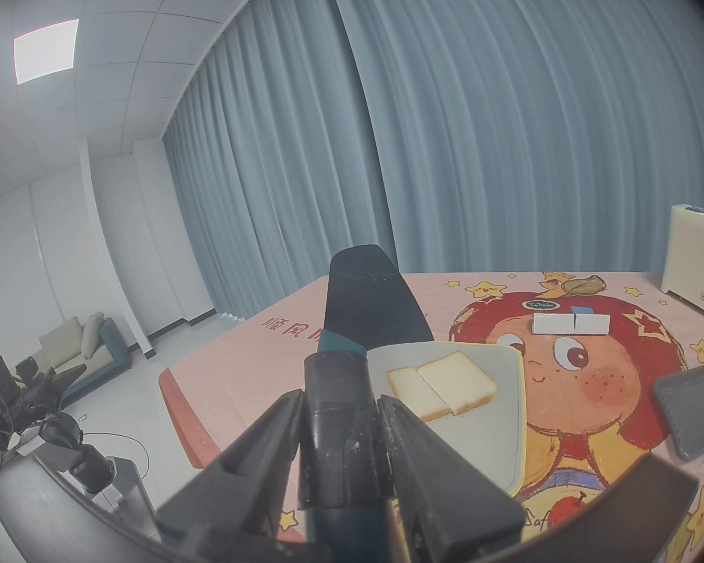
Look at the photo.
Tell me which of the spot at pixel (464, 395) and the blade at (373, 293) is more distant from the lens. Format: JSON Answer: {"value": "spot at pixel (464, 395)"}
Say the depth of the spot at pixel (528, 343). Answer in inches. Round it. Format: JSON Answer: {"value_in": 10}
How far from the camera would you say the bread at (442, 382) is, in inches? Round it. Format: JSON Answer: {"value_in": 9}
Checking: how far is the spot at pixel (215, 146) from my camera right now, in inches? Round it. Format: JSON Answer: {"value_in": 63}
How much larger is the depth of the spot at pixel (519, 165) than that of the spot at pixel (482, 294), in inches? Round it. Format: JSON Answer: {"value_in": 11}
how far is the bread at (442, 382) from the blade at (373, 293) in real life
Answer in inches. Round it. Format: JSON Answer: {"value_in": 6}
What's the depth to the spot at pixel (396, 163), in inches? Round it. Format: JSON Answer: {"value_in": 37}
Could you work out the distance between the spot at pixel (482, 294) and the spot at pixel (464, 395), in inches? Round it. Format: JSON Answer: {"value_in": 11}
